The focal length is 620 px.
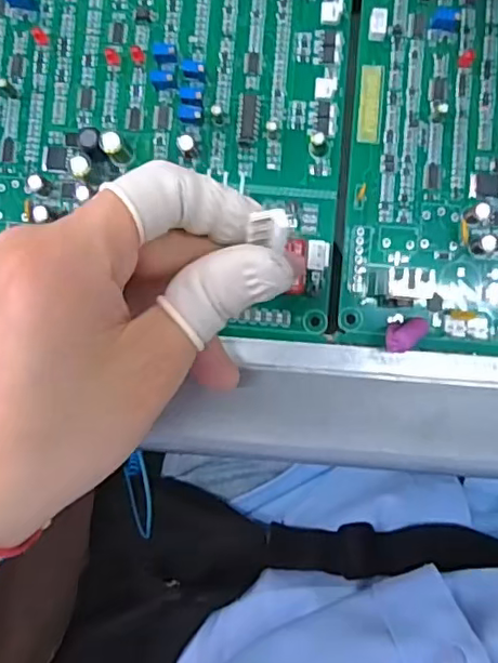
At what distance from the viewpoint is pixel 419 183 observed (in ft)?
0.84

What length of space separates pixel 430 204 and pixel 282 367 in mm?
93

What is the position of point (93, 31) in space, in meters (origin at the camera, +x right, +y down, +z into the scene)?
(-0.068, -0.132, 0.258)

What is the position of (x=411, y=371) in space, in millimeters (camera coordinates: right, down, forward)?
(65, 15, 249)

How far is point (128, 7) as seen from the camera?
25.8 centimetres

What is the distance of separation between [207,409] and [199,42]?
0.16m

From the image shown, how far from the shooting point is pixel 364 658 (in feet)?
0.78

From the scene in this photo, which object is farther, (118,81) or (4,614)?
(4,614)

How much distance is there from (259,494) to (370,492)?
0.07m

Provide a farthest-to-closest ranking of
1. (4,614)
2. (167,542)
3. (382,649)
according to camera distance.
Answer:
(4,614), (167,542), (382,649)

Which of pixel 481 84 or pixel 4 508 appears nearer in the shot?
pixel 4 508

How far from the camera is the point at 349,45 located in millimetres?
255

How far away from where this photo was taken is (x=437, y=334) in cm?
25.9

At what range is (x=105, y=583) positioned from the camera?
16.95 inches

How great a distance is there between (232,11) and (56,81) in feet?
0.27

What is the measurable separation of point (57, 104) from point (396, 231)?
0.514 feet

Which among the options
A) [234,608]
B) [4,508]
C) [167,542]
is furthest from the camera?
[167,542]

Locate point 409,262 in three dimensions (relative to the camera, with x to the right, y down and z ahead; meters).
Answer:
(0.068, -0.030, 0.258)

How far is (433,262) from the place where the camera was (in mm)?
257

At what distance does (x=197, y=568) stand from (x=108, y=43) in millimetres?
293

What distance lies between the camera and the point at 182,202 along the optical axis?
16.8 centimetres

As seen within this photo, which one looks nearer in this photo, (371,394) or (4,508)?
(4,508)

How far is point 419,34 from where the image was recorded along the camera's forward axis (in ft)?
0.83
